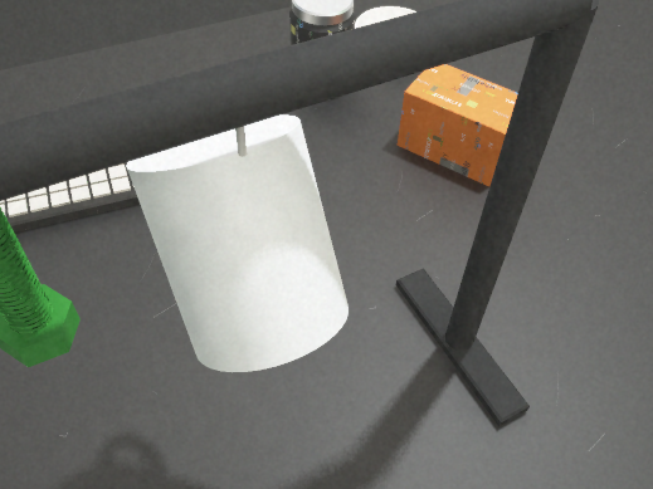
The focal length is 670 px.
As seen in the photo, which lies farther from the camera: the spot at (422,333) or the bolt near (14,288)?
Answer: the spot at (422,333)
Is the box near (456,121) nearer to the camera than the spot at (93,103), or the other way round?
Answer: the spot at (93,103)
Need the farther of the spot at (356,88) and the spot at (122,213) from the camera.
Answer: the spot at (122,213)
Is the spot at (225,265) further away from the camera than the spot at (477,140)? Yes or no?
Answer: no
